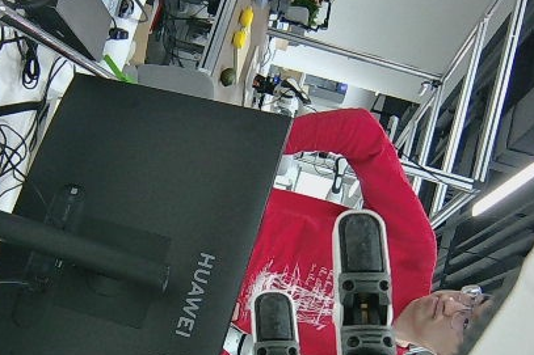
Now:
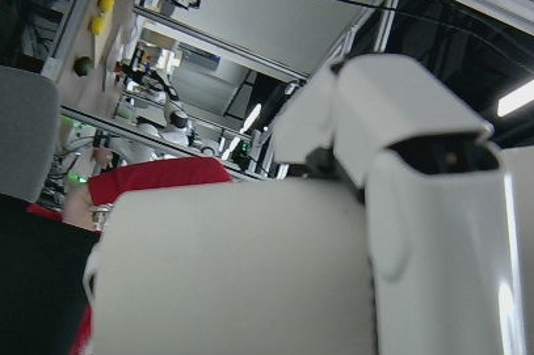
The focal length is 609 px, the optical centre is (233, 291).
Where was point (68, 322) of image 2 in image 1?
[260, 181]
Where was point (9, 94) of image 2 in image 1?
[173, 88]
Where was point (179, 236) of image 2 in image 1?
out of view
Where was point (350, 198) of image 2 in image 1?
out of view
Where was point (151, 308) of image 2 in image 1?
out of view
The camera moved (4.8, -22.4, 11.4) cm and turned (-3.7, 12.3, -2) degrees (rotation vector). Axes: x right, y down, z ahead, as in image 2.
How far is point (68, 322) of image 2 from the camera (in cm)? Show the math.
Same point in image 1: (260, 181)
Lens distortion: small
With the camera's turn undone = (260, 181) rotated by (3.7, -12.3, 2) degrees = (132, 137)
Parallax in y = 137 - 322 = -185 px
Pixels from centre = 137 - 291 = -154 px
Depth = (focal length * move down - pixels from centre * move ahead) / parallax = (609 * (-22.4) - (-154) * 11.4) / (-185) = (-13641.6 - (-1755.6)) / (-185) = -11886 / (-185) = 64.2 cm
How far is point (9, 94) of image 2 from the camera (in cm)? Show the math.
Same point in image 1: (173, 88)
Lens distortion: small
With the camera's turn undone = (173, 88) rotated by (3.7, -12.3, 2) degrees = (41, 28)
Parallax in y = 28 - 94 = -66 px
Pixels from centre = 28 - 291 = -263 px
Depth = (focal length * move down - pixels from centre * move ahead) / parallax = (609 * (-22.4) - (-263) * 11.4) / (-66) = (-13641.6 - (-2998.2)) / (-66) = -10643.4 / (-66) = 161.3 cm
